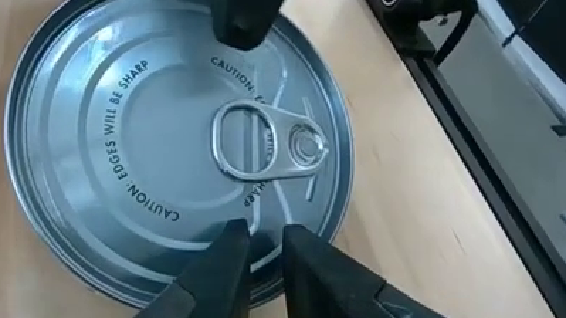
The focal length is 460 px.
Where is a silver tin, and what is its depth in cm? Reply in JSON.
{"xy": [139, 132], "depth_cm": 10.8}
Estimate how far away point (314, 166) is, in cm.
11.6
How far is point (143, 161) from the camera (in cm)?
10.6
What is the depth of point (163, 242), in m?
0.103
